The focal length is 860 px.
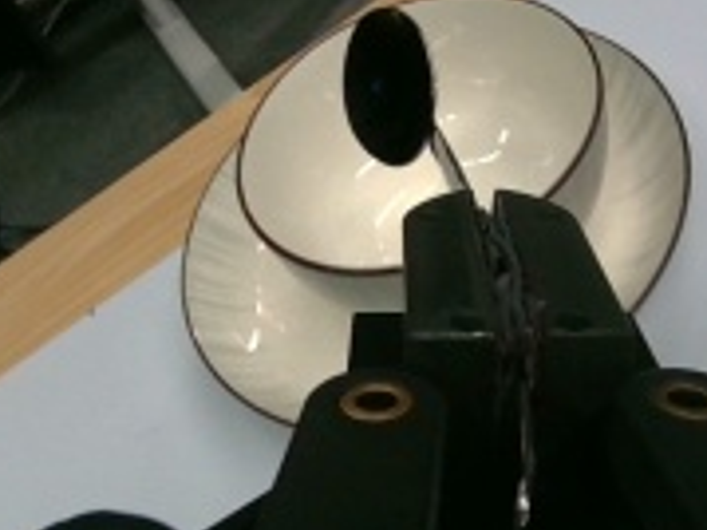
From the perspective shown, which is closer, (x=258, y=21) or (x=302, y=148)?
(x=302, y=148)

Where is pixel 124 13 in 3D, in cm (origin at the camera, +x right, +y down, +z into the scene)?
(-49.7, -54.9, 187.5)

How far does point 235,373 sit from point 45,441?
10.2 cm

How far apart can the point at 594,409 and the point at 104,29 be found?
194.3 centimetres

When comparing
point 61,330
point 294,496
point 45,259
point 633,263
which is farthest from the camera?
point 45,259

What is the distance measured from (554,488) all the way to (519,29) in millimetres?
214

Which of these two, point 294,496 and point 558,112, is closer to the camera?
point 294,496

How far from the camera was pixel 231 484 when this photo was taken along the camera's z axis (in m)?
0.29

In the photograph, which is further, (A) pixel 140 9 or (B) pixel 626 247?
(A) pixel 140 9

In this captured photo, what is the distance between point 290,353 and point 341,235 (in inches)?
1.70

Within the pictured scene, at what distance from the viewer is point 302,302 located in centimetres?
30.8

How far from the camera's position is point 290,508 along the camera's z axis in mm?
62

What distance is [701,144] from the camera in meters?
0.30

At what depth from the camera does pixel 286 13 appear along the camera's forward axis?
5.364 feet

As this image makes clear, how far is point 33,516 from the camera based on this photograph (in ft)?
1.03

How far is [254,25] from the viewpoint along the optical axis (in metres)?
1.65

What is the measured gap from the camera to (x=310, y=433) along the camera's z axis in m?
0.07

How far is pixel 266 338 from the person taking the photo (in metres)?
0.29

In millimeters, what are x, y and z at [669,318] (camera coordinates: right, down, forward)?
(99, 17, 264)

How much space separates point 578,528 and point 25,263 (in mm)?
401

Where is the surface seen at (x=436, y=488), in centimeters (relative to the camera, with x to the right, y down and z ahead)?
(0.6, 1.7, 6.4)

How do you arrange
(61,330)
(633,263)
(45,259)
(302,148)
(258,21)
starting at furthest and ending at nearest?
(258,21) > (45,259) > (61,330) > (302,148) > (633,263)

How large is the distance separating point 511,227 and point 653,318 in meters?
0.18
